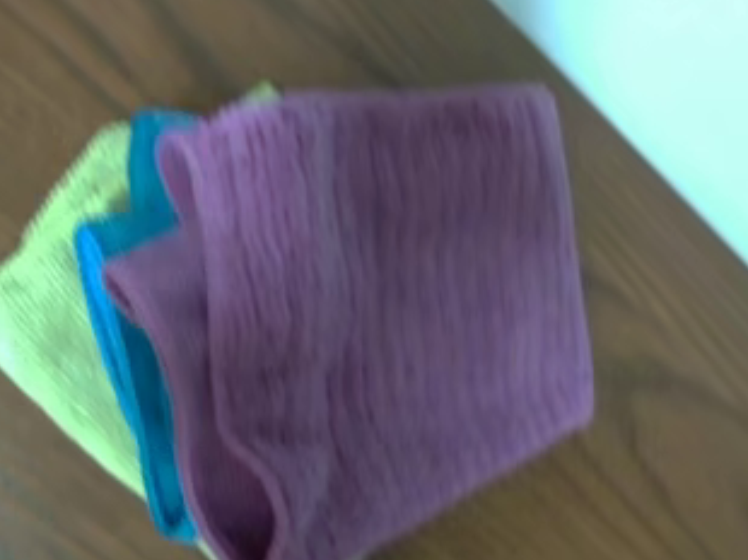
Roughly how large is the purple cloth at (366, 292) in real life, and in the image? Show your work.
True size ≈ 12.9 cm
Edges: (295, 96), (445, 506)
Size in the image = √((445 − 295)² + (506 − 96)²) = 437 px
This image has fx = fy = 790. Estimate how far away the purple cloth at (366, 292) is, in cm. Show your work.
Depth = focal length × true size ÷ size in the image = 790 × 12.9 ÷ 437 = 23.3 cm
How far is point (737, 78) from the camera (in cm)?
34.9
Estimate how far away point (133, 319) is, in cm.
20.7
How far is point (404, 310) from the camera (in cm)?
23.2
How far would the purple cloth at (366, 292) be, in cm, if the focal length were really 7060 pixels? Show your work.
Depth = focal length × true size ÷ size in the image = 7060 × 12.9 ÷ 437 = 208.4 cm
